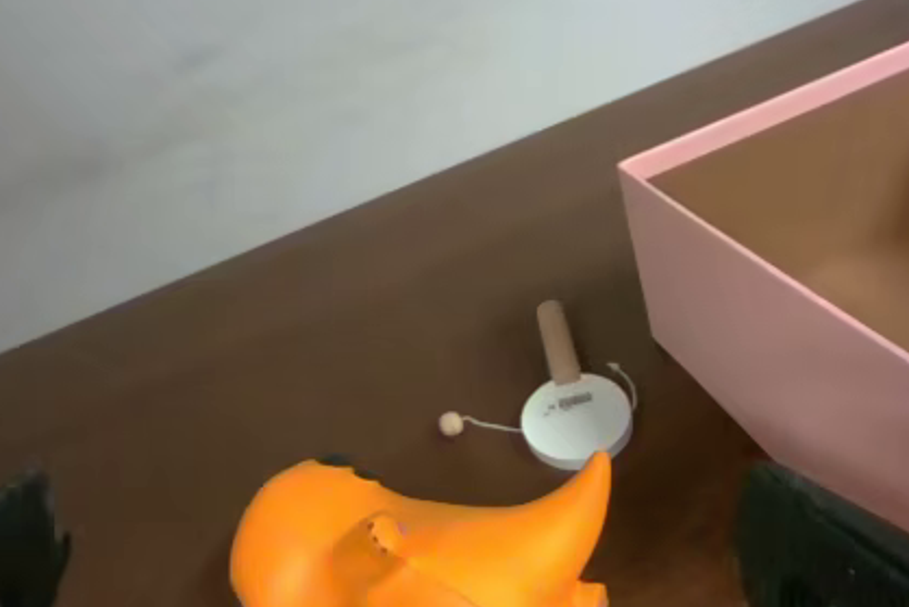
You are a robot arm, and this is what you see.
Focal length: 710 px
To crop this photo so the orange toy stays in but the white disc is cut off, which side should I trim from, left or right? right
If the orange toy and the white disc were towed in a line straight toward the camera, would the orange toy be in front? yes
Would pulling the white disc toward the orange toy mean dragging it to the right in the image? no
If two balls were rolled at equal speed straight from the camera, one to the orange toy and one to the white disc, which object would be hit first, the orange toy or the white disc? the orange toy
